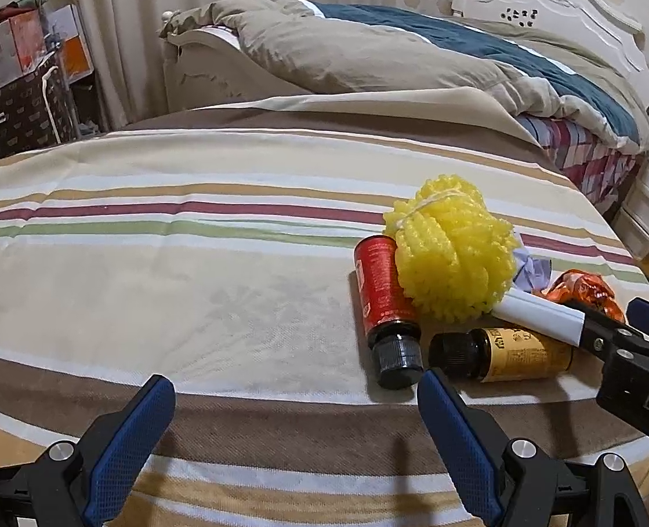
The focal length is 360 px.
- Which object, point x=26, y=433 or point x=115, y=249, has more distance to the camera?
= point x=115, y=249
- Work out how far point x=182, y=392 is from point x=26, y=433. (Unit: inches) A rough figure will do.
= 3
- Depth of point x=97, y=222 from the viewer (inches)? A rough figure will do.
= 8
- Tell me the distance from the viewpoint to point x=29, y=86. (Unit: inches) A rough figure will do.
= 23
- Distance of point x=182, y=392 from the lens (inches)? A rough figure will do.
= 5
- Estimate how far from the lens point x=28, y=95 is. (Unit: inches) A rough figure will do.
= 24
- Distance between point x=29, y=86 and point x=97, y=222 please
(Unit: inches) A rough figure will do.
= 33
